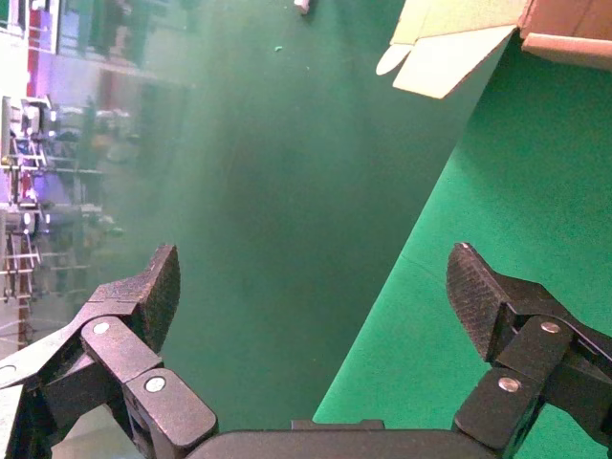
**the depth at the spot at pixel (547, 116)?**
25.3 centimetres.

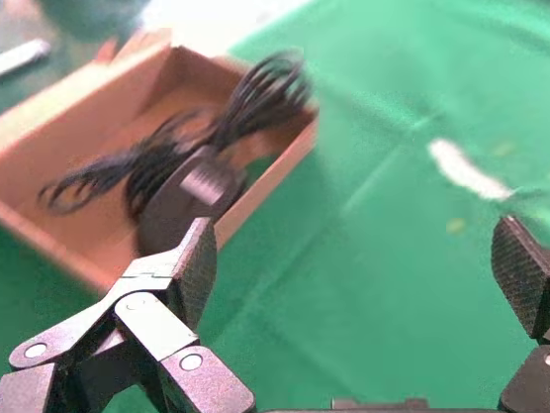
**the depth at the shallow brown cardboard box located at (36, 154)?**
39.6 centimetres.

